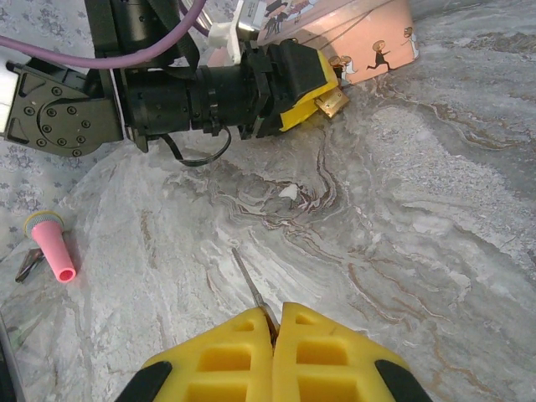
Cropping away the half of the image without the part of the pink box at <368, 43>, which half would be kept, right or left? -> Right
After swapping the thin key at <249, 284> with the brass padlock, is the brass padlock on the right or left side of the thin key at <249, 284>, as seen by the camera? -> Left
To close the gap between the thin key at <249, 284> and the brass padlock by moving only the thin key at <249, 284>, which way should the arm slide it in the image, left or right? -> Right
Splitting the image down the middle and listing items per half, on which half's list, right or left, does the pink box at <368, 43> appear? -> Right
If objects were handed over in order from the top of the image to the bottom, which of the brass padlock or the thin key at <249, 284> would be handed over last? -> The thin key
